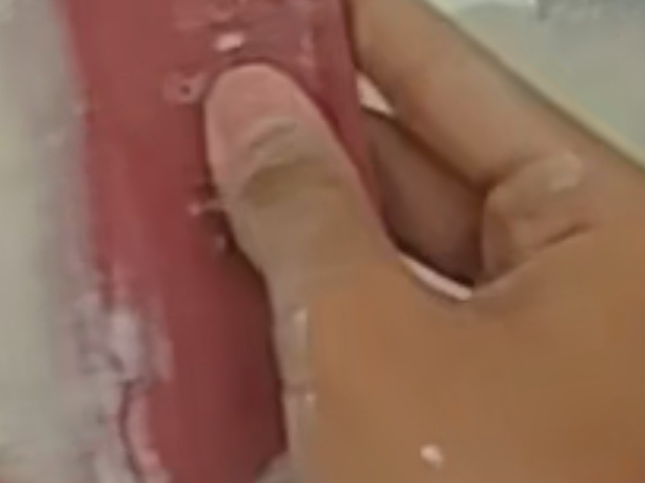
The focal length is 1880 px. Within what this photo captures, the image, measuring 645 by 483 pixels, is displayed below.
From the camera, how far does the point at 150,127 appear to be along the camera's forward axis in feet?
0.999

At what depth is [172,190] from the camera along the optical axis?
0.994 ft

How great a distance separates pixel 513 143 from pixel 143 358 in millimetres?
68

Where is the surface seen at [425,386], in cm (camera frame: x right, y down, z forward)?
(1.3, 1.9, 25.1)

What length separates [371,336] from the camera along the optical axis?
0.256 metres

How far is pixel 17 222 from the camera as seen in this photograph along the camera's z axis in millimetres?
305

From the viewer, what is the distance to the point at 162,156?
30.4cm

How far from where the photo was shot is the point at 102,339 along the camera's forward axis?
30.0cm

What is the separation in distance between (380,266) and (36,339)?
6.6 centimetres

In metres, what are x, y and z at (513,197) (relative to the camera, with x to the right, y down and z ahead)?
(0.028, -0.007, 0.281)

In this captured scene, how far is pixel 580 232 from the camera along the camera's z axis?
10.62 inches

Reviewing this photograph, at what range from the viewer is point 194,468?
0.297 metres

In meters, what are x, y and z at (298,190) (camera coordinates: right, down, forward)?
(-0.004, -0.008, 0.281)

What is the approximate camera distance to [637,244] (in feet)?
0.890
